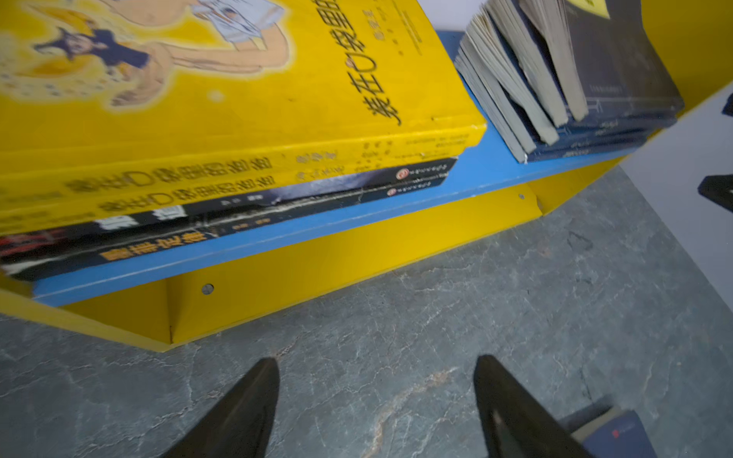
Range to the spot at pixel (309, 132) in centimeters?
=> 10.6 centimetres
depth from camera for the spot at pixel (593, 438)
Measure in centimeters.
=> 25.3 centimetres
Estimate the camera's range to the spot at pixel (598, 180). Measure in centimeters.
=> 48.3 centimetres
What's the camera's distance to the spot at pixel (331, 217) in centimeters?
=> 15.2 centimetres
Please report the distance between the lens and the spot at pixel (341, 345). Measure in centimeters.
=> 25.8 centimetres
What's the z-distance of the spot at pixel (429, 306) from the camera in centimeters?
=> 29.6 centimetres
